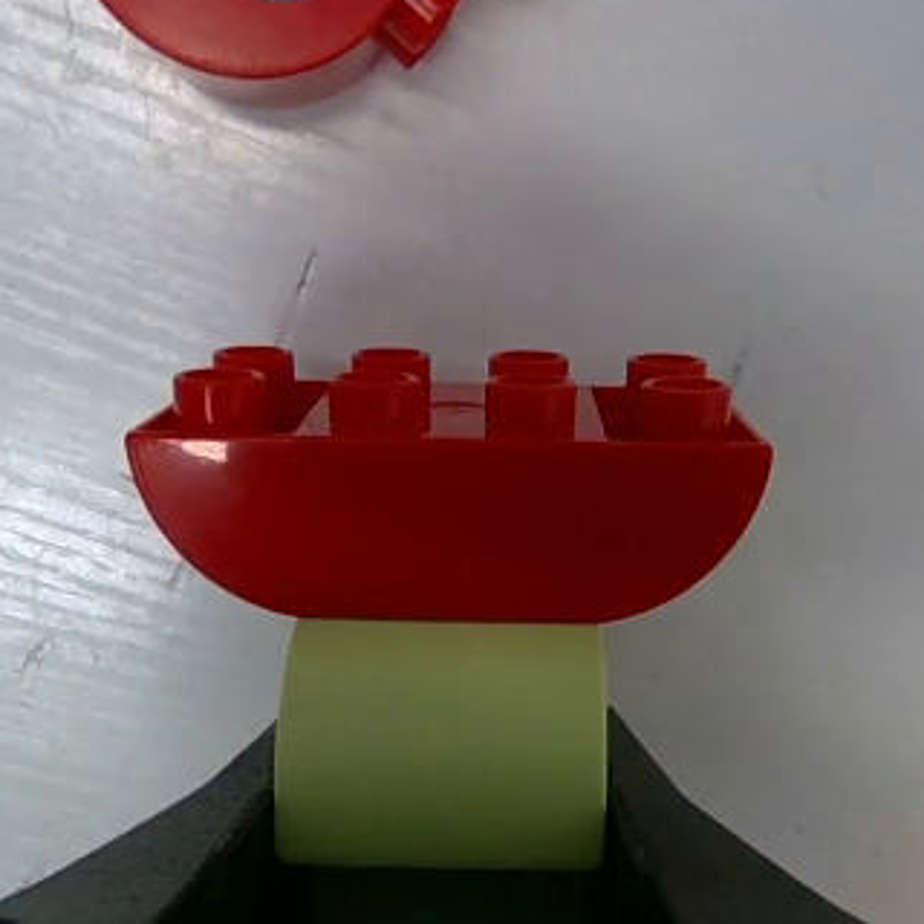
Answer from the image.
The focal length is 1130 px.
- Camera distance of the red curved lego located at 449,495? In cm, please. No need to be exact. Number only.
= 11
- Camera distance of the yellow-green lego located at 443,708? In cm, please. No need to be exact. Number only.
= 11
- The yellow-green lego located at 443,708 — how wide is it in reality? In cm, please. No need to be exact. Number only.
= 3
